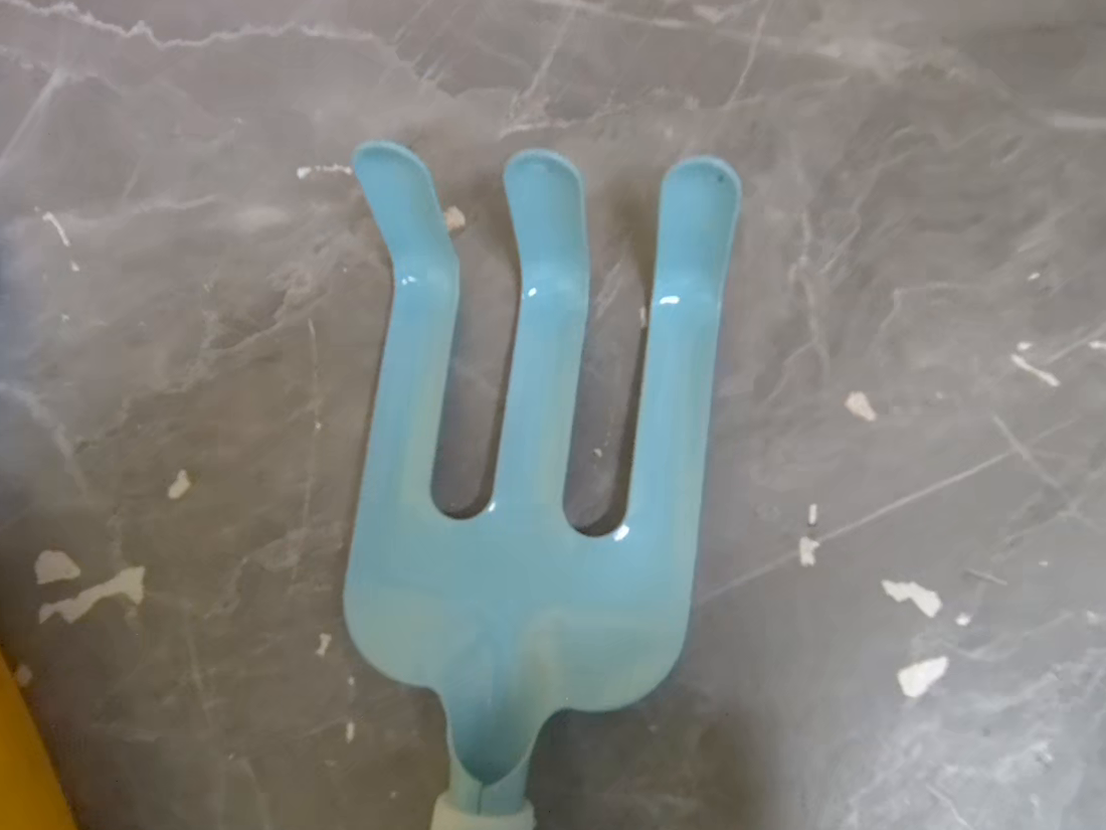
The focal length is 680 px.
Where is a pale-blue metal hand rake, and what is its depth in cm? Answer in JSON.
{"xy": [528, 617], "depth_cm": 13.0}
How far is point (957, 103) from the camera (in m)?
0.134
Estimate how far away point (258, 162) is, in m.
0.143
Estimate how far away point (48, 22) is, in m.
0.150
